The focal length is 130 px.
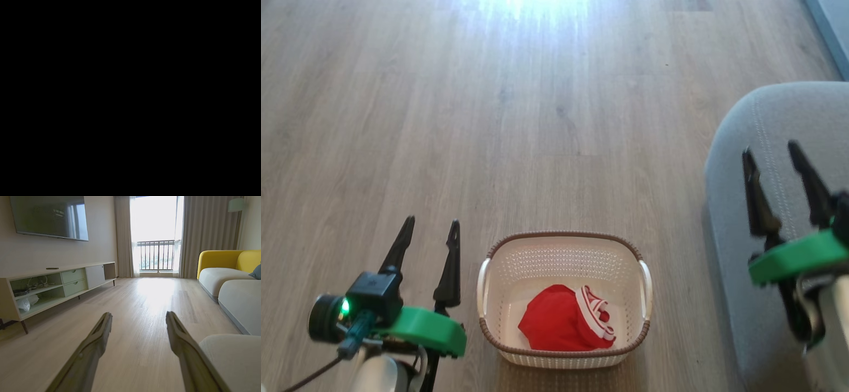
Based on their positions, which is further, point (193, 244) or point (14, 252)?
point (193, 244)

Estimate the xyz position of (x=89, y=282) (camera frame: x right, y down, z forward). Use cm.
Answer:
(-57.7, -16.0, 195.1)

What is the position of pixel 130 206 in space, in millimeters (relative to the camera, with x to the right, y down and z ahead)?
(-1, -2149, 3307)

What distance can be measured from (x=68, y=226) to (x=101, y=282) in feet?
3.042

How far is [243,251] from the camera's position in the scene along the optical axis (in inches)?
82.32

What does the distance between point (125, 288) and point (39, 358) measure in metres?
1.823

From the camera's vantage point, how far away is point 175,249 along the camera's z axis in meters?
3.450

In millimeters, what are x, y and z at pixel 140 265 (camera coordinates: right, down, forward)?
(297, -798, 3869)

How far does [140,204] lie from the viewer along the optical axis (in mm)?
3435

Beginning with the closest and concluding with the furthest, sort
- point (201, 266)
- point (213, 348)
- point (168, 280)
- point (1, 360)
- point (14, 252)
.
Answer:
point (213, 348) → point (1, 360) → point (14, 252) → point (201, 266) → point (168, 280)

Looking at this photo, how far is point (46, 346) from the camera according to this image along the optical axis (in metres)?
1.038

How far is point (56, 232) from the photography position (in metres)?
1.740

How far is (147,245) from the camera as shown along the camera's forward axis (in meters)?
3.656

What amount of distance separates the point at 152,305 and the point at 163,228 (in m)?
2.617

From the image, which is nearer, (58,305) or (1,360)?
(1,360)

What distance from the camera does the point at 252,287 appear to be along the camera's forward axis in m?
1.019

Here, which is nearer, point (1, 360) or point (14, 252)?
point (1, 360)

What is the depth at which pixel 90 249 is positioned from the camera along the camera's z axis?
257.5cm

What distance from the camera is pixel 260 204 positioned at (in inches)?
82.90

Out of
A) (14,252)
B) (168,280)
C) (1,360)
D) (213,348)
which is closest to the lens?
(213,348)

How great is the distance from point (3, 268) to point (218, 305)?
7.573 ft

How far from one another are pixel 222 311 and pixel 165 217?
286.7 cm

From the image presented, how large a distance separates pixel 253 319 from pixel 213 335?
2.075 ft
